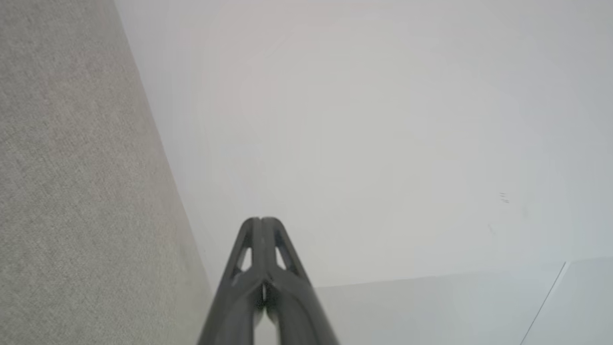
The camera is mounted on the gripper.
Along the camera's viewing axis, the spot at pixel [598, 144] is 62.0 cm out.
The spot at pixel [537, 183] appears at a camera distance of 66.7 cm.
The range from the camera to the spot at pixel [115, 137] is 27.9 cm.
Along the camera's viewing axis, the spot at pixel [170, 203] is 40.9 cm out.
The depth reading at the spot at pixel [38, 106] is 18.7 cm.
